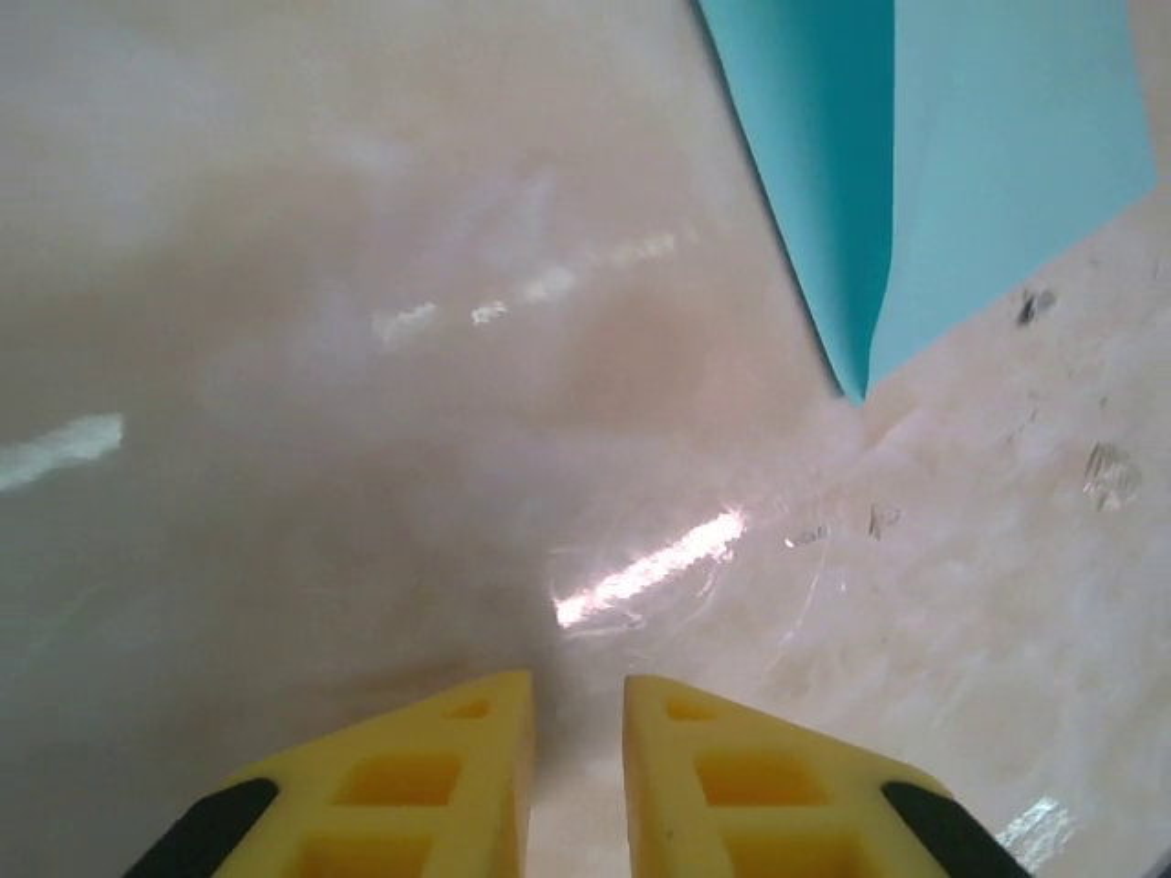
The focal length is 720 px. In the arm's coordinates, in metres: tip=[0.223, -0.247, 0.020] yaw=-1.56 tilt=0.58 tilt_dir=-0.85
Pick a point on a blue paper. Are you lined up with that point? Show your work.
Blue paper: pixel (941, 141)
Going straight down, the gripper lands at: (548, 678)
Offset right in the image ≈ 0.071 m
Offset up in the image ≈ 0.083 m
Image right, in the arm's axes = (cos(yaw), sin(yaw)) = (cos(-1.56), sin(-1.56)) = (0.011, -1.000)
Image up, in the arm's axes = (-sin(yaw), cos(yaw)) = (1.000, 0.011)
Move = offset right · image right + offset up · image up = 0.071 · (0.011, -1.000) + 0.083 · (1.000, 0.011) = (0.084, -0.070) m
Goal = tip + move = (0.223, -0.247) + (0.084, -0.070) = (0.307, -0.317) m
Length of the move = √(0.084² + (-0.070)²) = 0.109 m
Lined up (within 0.02 m)? 0.109 ≥ 0.02, so no
